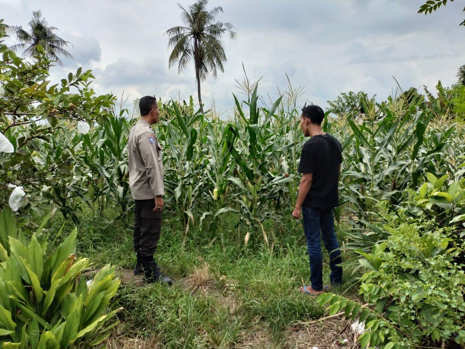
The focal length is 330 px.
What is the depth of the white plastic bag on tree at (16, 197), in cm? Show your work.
Opposite edges: (15, 185), (16, 211)
True size ≈ 21.5 cm
Apparent size = √((16 - 15)² + (211 - 185)²) = 26 px
Depth = focal length × true size / apparent size = 330 × 21.5 / 26 = 272.9 cm
